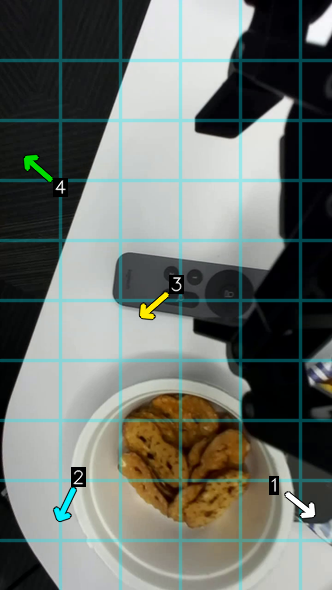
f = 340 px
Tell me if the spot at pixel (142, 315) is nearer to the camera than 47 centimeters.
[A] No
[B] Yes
B
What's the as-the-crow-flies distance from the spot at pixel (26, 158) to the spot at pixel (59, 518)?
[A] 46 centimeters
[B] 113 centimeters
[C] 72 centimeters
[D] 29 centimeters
B
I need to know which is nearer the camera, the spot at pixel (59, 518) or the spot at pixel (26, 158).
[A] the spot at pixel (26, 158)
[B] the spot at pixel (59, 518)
B
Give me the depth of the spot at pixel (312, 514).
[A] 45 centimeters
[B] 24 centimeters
B
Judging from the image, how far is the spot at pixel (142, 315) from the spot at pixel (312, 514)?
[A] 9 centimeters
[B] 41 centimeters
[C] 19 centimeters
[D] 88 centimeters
C
